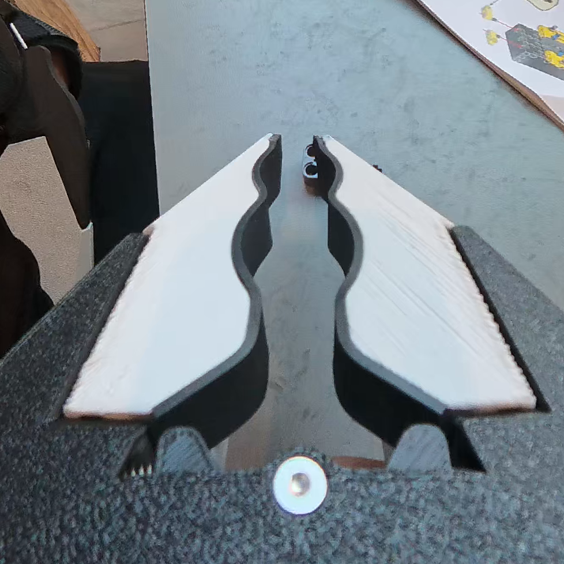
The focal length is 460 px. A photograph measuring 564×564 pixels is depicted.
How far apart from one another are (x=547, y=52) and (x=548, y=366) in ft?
0.549

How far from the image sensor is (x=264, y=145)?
122 millimetres

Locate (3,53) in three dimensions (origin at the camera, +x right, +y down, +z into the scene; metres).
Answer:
(-0.100, -0.083, 0.157)

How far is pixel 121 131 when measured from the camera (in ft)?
1.093

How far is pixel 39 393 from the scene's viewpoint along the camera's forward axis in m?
0.071

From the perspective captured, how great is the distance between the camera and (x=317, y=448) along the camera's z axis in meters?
0.158

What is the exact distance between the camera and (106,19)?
109.4 centimetres

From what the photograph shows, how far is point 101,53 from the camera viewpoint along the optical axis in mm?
1063

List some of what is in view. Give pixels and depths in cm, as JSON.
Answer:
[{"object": "grey table", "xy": [259, 24], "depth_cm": 20.1}]

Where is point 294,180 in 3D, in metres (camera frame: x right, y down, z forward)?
(0.005, -0.043, 0.180)

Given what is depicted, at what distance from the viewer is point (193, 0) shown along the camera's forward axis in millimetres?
210

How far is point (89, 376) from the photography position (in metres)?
0.073

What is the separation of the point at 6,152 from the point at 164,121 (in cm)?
6.0
